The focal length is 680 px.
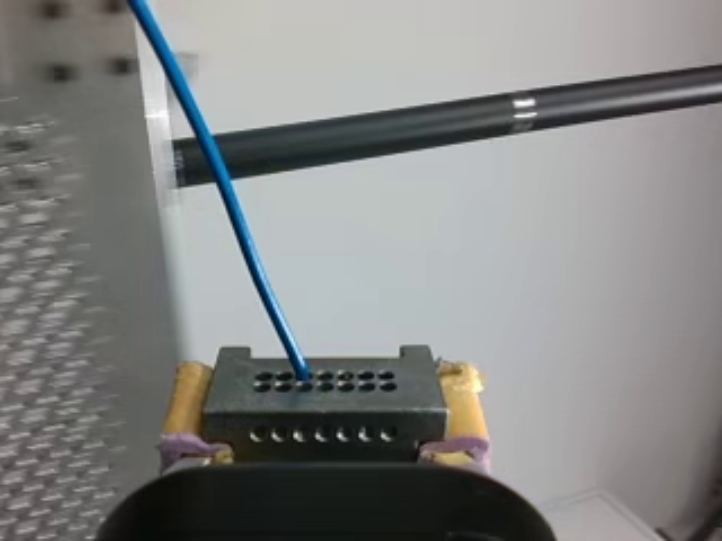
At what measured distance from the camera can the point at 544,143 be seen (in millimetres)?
1273

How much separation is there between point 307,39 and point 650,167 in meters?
0.757

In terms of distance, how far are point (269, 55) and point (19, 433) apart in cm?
76.1

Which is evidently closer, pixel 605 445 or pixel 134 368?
pixel 134 368

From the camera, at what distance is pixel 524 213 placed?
51.61 inches

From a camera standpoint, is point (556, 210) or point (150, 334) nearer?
point (150, 334)

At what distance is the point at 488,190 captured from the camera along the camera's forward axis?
1261 millimetres

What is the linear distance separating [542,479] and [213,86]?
3.823 ft

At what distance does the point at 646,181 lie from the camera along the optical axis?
1402mm

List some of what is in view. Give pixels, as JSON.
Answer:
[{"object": "black connector", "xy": [323, 404]}]

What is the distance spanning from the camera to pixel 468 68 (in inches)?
45.90

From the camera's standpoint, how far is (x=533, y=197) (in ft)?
4.285

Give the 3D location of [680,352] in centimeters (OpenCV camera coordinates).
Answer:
(74.1, 19.3, 163.3)

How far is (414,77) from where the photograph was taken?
113.2cm

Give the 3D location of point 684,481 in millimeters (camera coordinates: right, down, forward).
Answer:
(848, 555, 1834)

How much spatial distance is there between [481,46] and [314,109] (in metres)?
0.308

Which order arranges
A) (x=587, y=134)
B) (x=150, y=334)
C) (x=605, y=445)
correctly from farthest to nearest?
(x=605, y=445) > (x=587, y=134) > (x=150, y=334)

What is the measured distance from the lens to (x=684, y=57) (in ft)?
4.392
